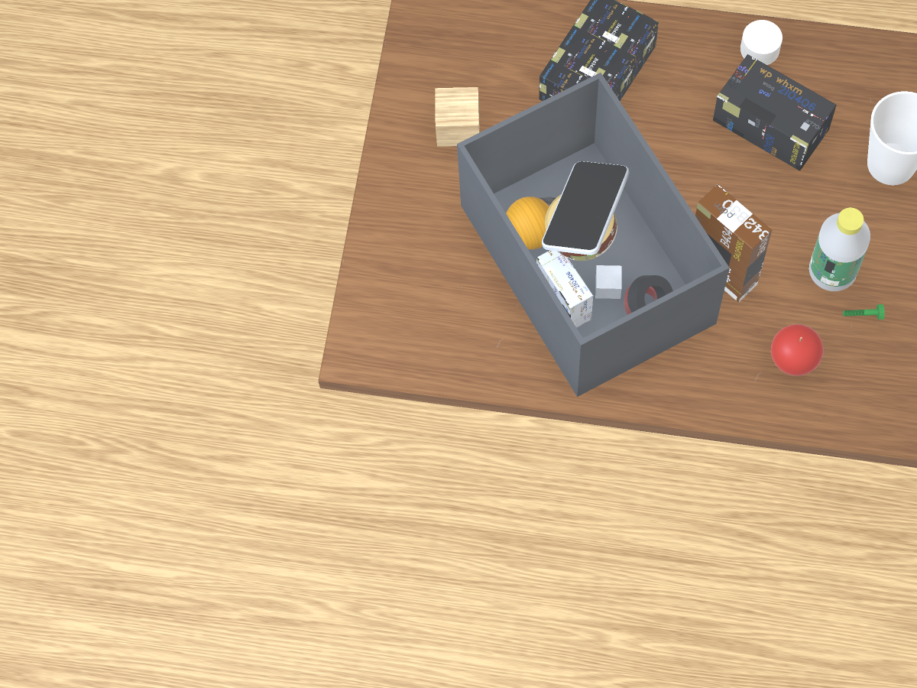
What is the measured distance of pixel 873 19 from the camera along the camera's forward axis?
368.5 cm

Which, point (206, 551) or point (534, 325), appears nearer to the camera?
point (534, 325)

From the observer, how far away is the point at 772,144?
8.222 ft

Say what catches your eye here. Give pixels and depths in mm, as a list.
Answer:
- block [608, 282]: 2433 mm
- box [735, 238]: 2322 mm

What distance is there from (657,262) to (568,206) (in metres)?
0.179

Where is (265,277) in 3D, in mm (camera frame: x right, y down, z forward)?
(-347, -119, 3524)

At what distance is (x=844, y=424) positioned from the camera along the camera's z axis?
238.9 centimetres

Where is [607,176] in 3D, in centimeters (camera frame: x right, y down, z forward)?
(18.1, -20.4, 237.8)

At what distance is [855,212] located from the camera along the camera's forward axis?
233.5 cm

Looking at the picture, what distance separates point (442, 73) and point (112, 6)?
135.4 centimetres

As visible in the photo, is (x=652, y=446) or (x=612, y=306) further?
(x=652, y=446)

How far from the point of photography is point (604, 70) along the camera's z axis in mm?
2513

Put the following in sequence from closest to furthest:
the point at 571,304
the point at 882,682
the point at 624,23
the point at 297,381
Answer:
1. the point at 571,304
2. the point at 624,23
3. the point at 882,682
4. the point at 297,381

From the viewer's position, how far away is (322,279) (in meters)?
3.519

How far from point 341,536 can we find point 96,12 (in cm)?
115.4

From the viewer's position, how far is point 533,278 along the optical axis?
232.4 centimetres

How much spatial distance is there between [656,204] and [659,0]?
54.89 inches

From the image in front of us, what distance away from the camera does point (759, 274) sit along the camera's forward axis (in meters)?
2.428
